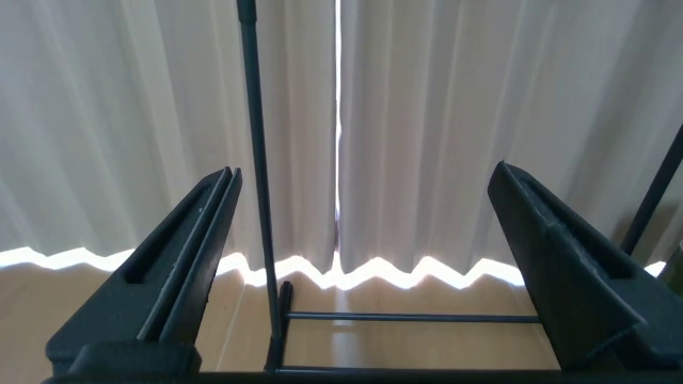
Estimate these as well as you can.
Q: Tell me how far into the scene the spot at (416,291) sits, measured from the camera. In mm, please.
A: Around 1024 mm.
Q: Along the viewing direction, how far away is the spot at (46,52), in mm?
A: Around 800 mm.
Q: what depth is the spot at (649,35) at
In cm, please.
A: Around 71.8 cm.
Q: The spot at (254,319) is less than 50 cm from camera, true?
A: Nope.
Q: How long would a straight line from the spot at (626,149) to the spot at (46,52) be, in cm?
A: Around 141.0 cm.
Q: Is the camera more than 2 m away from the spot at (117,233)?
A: Nope.
